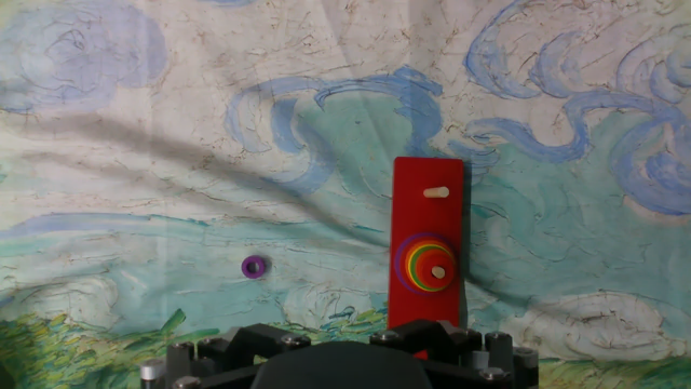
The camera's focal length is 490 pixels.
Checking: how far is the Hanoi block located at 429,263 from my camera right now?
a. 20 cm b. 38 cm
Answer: b. 38 cm
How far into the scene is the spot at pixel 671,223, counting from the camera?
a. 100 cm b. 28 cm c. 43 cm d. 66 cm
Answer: c. 43 cm
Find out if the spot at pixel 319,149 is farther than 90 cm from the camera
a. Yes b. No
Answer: b. No
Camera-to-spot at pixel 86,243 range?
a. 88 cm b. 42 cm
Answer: b. 42 cm
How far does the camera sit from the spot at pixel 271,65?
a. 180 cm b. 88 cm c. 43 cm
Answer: c. 43 cm
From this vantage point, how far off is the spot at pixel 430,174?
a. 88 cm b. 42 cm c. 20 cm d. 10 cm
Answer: b. 42 cm
